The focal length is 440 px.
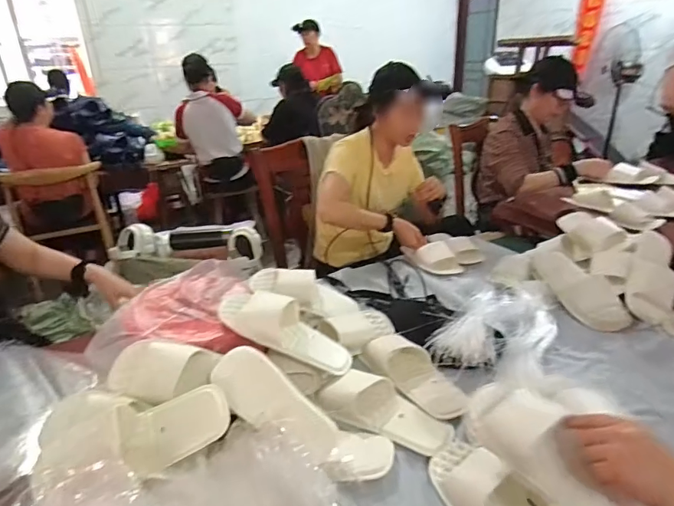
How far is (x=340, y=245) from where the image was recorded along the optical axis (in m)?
1.353

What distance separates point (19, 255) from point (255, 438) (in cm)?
88.9

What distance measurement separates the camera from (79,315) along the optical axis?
1045 mm

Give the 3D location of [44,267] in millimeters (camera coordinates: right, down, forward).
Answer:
(-748, 36, 1126)

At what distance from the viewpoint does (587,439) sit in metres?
0.517

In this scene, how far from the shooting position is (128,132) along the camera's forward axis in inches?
95.65

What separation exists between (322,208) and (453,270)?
1.290 ft

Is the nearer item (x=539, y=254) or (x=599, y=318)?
(x=599, y=318)

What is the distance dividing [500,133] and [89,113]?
211.3 cm

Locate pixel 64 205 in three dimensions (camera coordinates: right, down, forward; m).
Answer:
(-1.381, -0.243, 2.236)

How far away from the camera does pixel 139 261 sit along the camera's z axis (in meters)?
1.343

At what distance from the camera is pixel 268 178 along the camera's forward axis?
4.835ft

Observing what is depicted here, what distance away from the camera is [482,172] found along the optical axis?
1721mm

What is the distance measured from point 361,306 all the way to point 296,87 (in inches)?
73.03

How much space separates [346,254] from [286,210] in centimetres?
34.0

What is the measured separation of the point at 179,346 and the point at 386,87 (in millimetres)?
905

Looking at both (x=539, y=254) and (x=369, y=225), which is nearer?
(x=539, y=254)

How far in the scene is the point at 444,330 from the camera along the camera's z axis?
2.723 feet

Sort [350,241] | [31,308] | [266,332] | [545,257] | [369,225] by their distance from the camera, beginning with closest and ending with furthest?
1. [266,332]
2. [545,257]
3. [369,225]
4. [350,241]
5. [31,308]

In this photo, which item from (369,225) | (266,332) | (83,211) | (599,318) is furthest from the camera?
(83,211)

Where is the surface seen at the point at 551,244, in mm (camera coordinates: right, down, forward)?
(553, -21, 1140)

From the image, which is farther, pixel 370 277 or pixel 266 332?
pixel 370 277

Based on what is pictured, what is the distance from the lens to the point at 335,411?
2.427 ft
